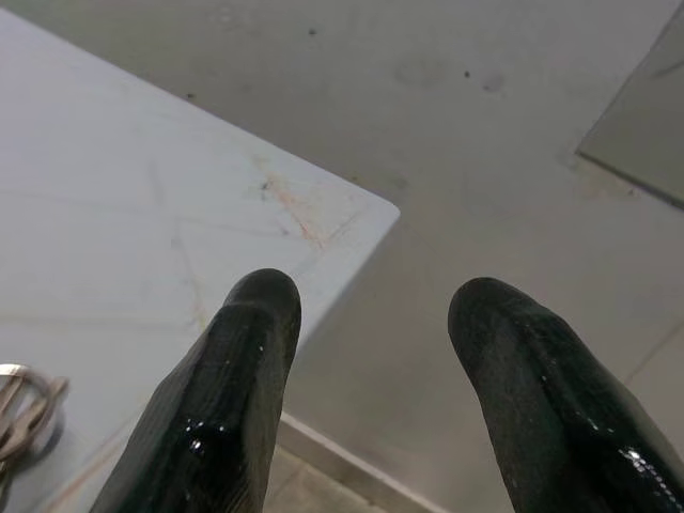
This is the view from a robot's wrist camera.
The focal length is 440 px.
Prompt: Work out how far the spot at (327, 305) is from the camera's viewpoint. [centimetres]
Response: 30.4 centimetres.

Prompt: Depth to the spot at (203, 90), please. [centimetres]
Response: 80.3 centimetres.

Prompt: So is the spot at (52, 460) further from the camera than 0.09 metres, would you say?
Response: Yes.

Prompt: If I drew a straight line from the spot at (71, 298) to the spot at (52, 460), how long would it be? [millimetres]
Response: 96 millimetres.

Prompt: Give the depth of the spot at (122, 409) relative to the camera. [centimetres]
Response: 17.8 centimetres.

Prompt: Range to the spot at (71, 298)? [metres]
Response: 0.227 metres.

